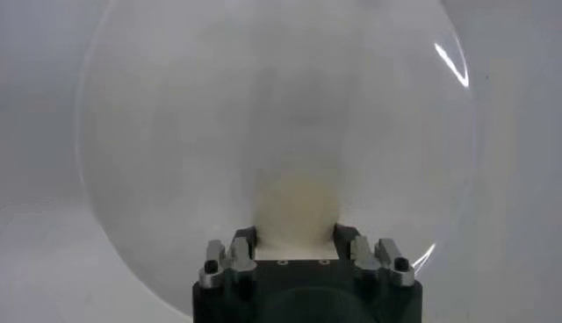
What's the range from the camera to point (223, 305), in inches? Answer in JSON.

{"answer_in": 5}

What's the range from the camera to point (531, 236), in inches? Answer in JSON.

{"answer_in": 13}

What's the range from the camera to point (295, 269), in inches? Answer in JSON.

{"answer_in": 6}

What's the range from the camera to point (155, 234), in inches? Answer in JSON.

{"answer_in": 8}

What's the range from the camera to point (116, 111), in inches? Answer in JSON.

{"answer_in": 8}

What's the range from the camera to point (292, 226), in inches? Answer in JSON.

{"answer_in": 10}

